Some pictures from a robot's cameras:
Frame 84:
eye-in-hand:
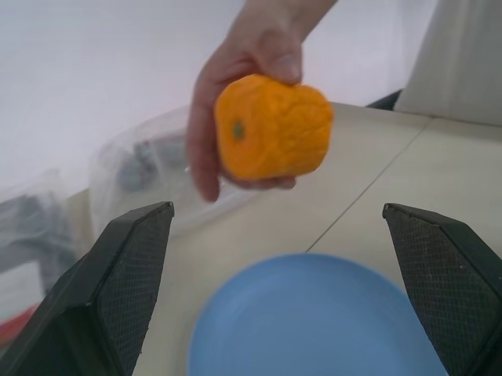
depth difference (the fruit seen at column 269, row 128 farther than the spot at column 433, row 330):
0.057 m
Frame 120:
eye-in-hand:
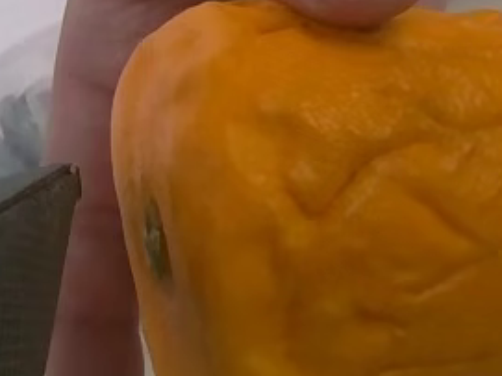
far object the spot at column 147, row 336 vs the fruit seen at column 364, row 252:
The spot at column 147, row 336
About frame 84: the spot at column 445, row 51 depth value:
0.612 m
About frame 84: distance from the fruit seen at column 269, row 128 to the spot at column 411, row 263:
0.076 m
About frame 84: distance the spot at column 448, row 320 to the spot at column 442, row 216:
0.027 m
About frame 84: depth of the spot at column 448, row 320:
0.071 m
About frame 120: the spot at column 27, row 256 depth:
0.085 m
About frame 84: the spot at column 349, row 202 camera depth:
0.431 m
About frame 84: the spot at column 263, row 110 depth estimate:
0.134 m
